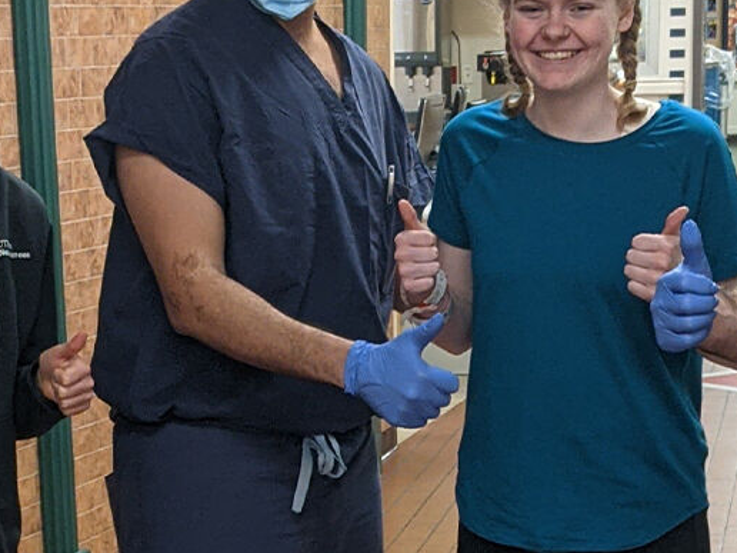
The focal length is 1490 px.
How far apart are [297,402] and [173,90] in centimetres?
47

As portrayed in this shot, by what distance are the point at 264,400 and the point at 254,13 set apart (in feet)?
1.85

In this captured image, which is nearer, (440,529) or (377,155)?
(377,155)

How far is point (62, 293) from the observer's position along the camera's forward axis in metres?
4.03

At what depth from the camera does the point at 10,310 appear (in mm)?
2114

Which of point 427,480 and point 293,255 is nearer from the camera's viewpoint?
point 293,255

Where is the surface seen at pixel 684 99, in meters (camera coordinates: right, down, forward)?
(3.55, -1.99, 16.73)

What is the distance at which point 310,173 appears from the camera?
211cm

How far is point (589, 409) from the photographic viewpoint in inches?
82.0

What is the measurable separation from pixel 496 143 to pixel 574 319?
28 cm

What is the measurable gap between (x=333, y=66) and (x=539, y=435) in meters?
0.64

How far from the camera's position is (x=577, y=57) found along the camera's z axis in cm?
208

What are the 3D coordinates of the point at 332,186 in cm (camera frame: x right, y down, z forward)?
(-5, -13, 213)

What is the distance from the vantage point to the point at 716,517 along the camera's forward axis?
17.4 ft

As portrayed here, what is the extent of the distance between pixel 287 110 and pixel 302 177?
0.33 feet

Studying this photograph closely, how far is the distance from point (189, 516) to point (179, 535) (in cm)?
3

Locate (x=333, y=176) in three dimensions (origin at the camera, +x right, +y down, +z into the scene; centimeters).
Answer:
(-5, -14, 213)

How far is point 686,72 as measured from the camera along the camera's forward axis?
17.6 m

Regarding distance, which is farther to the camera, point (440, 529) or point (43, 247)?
point (440, 529)

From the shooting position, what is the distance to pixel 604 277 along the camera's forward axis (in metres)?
2.07

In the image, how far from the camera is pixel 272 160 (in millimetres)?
2081
